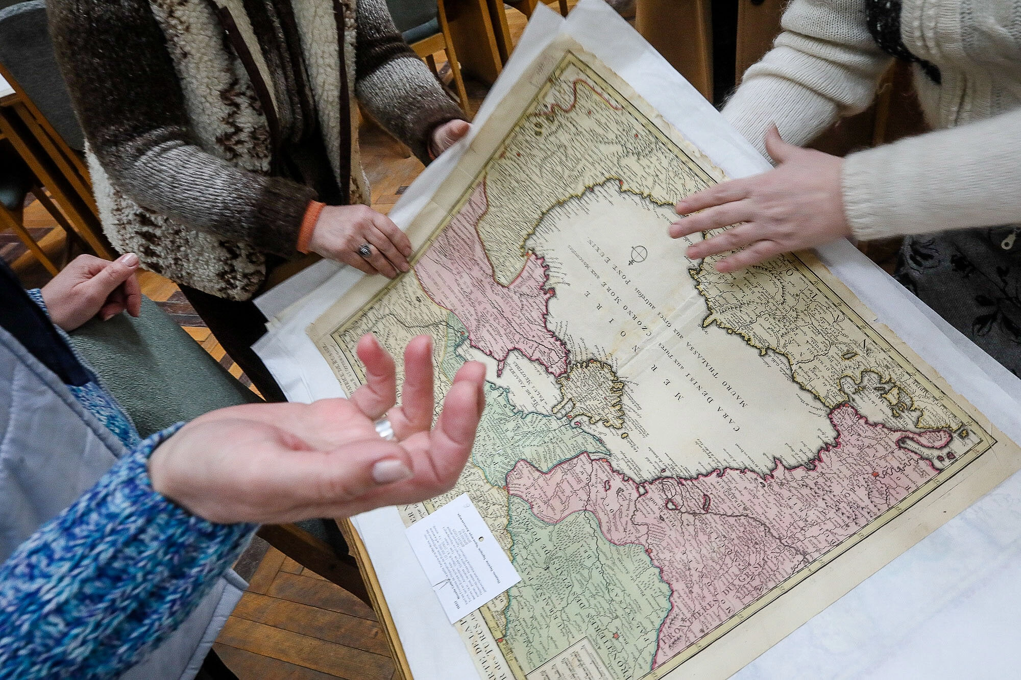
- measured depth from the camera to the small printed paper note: 58cm
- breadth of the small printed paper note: 7cm
